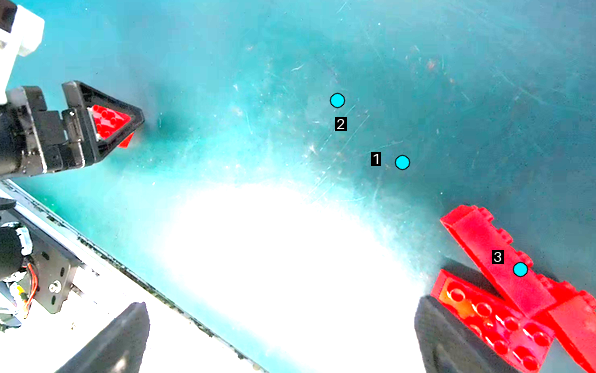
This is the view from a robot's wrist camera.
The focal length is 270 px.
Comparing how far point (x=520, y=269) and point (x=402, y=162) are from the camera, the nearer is point (x=520, y=269).
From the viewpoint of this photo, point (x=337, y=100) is twenty-four centimetres away.
